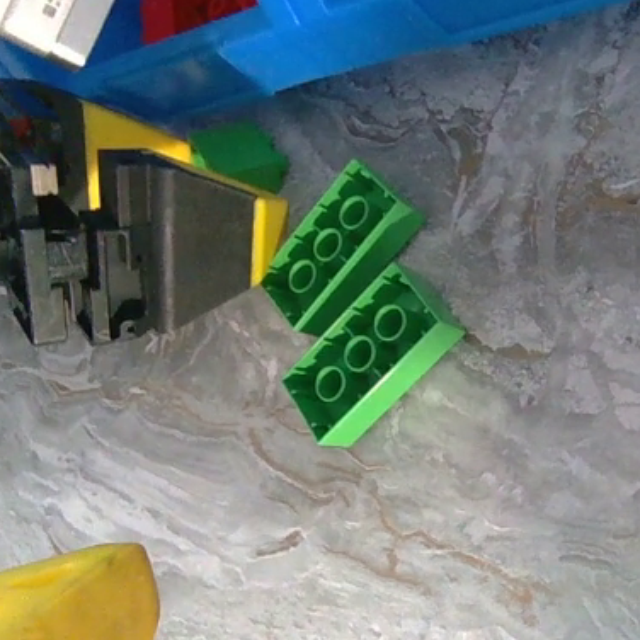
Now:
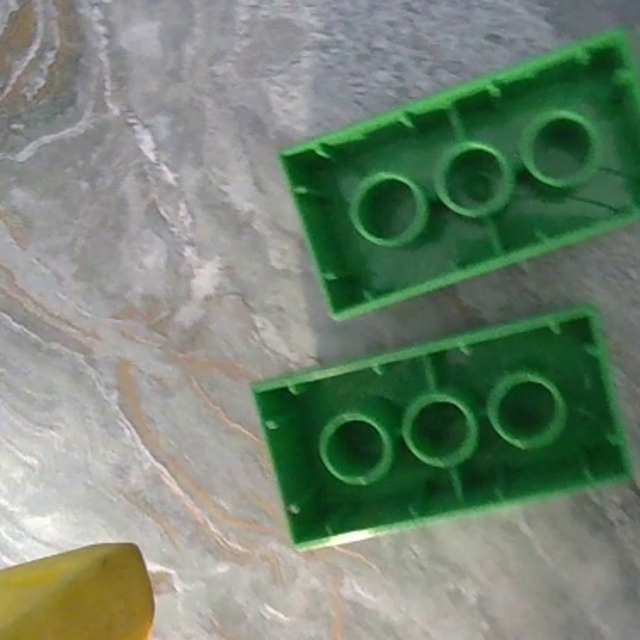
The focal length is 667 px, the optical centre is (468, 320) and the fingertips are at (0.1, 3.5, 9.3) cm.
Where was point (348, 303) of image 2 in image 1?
[297, 319]
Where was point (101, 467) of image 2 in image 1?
[254, 489]
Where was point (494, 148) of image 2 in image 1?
[332, 228]
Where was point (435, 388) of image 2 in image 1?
[354, 337]
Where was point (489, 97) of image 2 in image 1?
[326, 213]
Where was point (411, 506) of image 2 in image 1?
[360, 395]
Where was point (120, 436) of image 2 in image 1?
[258, 467]
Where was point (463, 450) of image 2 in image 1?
[371, 356]
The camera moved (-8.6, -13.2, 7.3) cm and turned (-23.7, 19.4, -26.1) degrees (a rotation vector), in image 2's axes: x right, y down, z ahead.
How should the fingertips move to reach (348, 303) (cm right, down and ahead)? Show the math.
In image 1: (297, 319)
Lens distortion: small
Without the rotation = (297, 319) rotated by (23.7, -19.4, 26.1) degrees = (84, -159)
Shift in y = -159 - 303 = -462 px
Pixels from centre = -159 - 320 = -479 px
Depth = (focal length · move down - pixels from centre · move ahead) / shift = (667 · (-13.2) - (-479) · 7.3) / (-462) = (-8804.4 - (-3496.7)) / (-462) = -5307.7 / (-462) = 11.5 cm
Right of the camera = (x - centre x) · depth / focal length = (348 - 468) · 11.5 / 667 = -2.1 cm
Down from the camera = (y - centre y) · depth / focal length = (303 - 320) · 11.5 / 667 = -0.3 cm
From the fingertips = (right, down, depth) - fingertips = (-2.1, -0.3, 11.5) - (0.1, 3.5, 9.3) = (-2.2, -3.8, 2.2) cm
Between the fingers? no
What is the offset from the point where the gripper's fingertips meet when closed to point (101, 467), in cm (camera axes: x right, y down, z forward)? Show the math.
In image 1: (254, 489)
Lens distortion: small
Without the rotation = (254, 489) rotated by (23.7, -19.4, 26.1) degrees = (-38, 24)
Shift in y = 24 - 467 = -443 px
Pixels from centre = 24 - 320 = -296 px
Depth = (focal length · move down - pixels from centre · move ahead) / shift = (667 · (-13.2) - (-296) · 7.3) / (-443) = (-8804.4 - (-2160.8)) / (-443) = -6643.6 / (-443) = 15.0 cm
Right of the camera = (x - centre x) · depth / focal length = (101 - 468) · 15.0 / 667 = -8.3 cm
Down from the camera = (y - centre y) · depth / focal length = (467 - 320) · 15.0 / 667 = 3.3 cm
From the fingertips = (right, down, depth) - fingertips = (-8.3, 3.3, 15.0) - (0.1, 3.5, 9.3) = (-8.4, -0.2, 5.7) cm
Between the fingers? no
